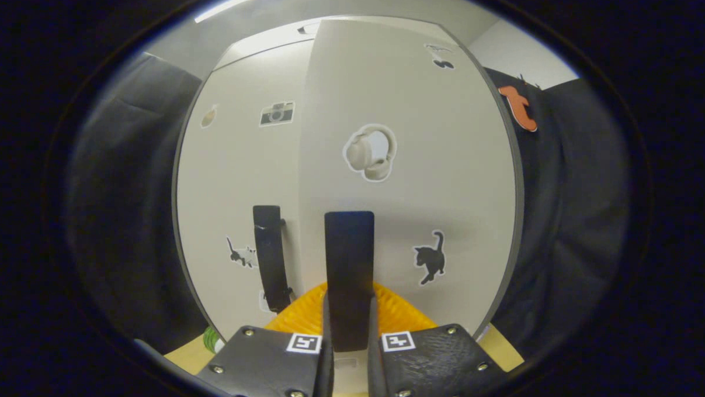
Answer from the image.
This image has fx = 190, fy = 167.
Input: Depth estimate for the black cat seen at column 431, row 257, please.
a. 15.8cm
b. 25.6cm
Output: a
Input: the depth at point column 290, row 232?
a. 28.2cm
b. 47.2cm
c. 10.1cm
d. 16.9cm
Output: d
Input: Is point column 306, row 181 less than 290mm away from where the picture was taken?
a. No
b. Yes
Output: b
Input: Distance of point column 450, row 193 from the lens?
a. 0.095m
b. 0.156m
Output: b
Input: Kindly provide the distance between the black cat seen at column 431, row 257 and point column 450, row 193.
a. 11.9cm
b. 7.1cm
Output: b
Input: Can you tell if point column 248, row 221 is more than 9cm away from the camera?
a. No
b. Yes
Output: b
